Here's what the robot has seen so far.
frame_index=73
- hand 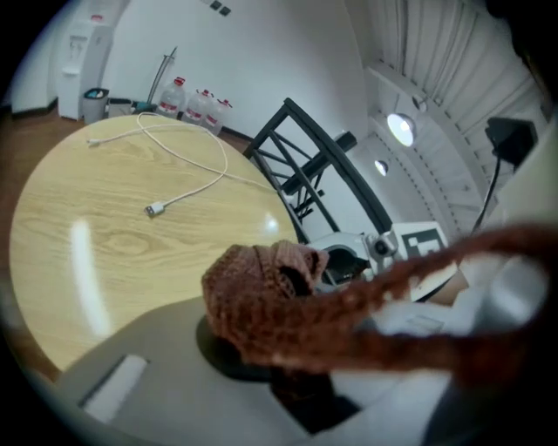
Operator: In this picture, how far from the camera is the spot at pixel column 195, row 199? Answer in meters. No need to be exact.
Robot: 0.2
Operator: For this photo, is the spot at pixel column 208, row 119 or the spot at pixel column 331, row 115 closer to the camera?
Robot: spot at pixel column 208, row 119
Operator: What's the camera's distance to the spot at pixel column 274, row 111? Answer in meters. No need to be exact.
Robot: 1.7
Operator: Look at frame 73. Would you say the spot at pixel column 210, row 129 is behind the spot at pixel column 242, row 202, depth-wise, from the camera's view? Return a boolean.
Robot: true
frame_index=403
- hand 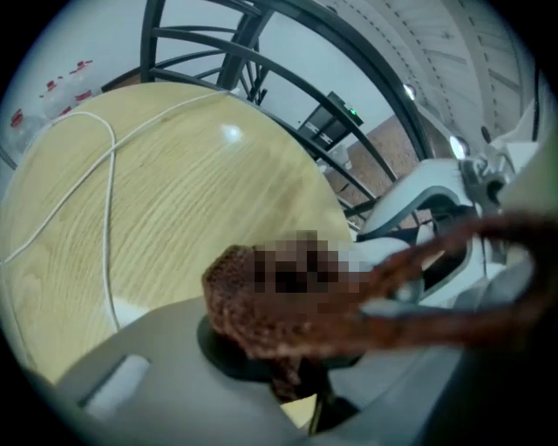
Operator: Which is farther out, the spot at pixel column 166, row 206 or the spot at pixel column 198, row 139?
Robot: spot at pixel column 198, row 139
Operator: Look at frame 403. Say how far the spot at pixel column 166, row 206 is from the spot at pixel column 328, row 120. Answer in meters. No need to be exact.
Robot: 4.4
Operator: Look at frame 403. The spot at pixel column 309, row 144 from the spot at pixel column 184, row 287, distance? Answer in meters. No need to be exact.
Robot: 0.6
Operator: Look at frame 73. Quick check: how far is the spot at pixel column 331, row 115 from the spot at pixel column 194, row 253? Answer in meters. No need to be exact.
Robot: 3.2
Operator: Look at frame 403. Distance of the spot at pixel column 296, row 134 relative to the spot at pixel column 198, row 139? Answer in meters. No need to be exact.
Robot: 0.4
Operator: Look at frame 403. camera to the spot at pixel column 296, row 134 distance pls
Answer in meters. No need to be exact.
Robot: 0.5
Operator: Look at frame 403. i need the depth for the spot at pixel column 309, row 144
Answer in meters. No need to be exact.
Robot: 0.5
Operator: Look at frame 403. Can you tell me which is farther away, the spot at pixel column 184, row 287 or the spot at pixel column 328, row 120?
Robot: spot at pixel column 328, row 120
